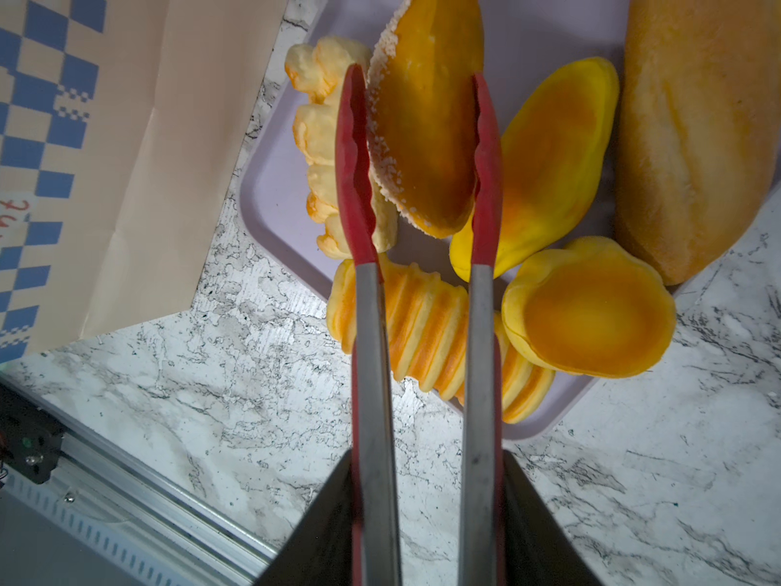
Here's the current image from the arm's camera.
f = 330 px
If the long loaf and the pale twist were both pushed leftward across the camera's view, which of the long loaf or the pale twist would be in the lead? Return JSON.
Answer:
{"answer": "the pale twist"}
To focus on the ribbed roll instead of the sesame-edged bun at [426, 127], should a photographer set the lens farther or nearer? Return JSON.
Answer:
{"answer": "farther"}
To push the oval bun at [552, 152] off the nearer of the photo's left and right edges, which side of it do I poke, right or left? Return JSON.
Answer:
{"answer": "left"}
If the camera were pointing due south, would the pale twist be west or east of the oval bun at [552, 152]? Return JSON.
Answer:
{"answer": "east"}
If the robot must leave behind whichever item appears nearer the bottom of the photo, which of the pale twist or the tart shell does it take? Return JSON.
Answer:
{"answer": "the pale twist"}
